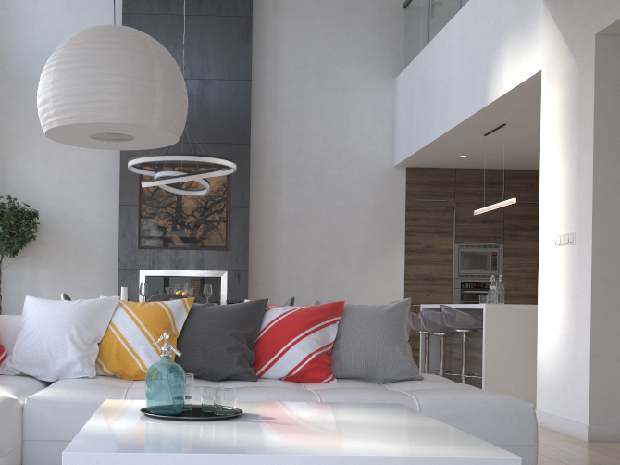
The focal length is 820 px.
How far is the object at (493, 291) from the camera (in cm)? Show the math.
Edge pixels: (493, 274), (493, 304)
Real size ≈ 26.3 cm
Size in the image = 304 - 274 = 30 px
Depth = focal length × real size / size in the image = 820 × 26.3 / 30 = 718.9 cm
